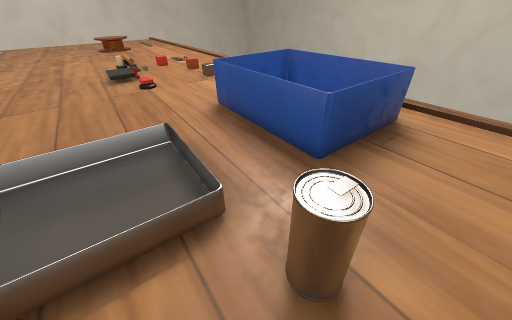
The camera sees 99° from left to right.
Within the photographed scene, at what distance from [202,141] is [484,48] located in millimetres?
2961

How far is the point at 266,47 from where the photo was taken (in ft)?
14.769

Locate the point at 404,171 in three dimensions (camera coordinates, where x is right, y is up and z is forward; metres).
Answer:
(0.263, -0.020, 0.387)

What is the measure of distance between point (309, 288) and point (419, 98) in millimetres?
3216

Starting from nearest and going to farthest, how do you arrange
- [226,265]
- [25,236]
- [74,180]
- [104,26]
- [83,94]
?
[226,265], [25,236], [74,180], [83,94], [104,26]

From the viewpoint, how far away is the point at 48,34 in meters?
3.137

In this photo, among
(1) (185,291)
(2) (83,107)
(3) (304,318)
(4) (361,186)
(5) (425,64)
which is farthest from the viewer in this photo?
(5) (425,64)

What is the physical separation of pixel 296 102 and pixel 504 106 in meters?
2.887

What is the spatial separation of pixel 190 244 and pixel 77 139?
0.444 meters

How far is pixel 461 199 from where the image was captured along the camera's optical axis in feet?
1.075

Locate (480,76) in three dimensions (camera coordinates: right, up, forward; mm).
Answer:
(2218, 825, 2158)

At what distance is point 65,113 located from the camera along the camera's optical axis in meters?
0.656

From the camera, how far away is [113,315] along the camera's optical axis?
21.1 centimetres

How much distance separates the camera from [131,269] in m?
0.249

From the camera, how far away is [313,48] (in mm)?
3599

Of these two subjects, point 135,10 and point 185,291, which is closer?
point 185,291

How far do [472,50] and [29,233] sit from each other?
3267 millimetres

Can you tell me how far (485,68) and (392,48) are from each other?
0.926 metres

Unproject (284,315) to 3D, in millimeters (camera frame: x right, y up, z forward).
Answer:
(27, -148, 208)

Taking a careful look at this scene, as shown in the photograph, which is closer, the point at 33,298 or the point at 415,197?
the point at 33,298

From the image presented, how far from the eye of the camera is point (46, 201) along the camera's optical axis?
13.38 inches

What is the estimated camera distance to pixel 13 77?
42.22 inches

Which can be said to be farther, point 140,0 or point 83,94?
point 140,0
